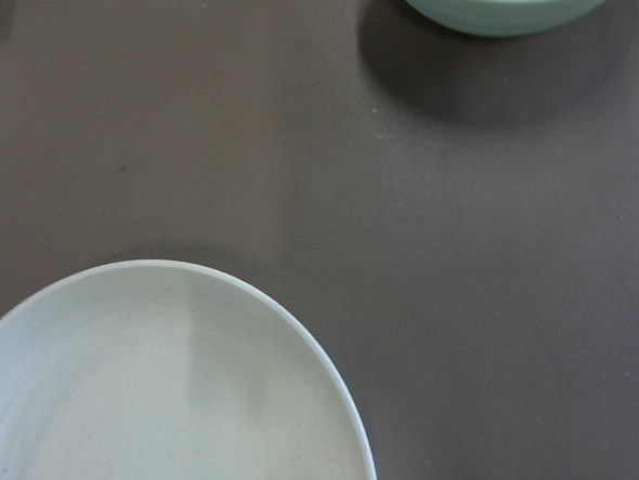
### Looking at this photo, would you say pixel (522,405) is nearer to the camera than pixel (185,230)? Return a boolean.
true

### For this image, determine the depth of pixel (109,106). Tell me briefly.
Depth: 27.5 cm.

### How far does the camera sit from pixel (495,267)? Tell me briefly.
About 21.9 cm.

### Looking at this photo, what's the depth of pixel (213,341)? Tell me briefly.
Somewhere near 23.2 cm.

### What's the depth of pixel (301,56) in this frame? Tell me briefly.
Somewhere near 26.1 cm.

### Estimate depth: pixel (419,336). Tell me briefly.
Roughly 21.8 cm.

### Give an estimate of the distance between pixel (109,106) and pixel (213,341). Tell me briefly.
Just about 14.3 cm.

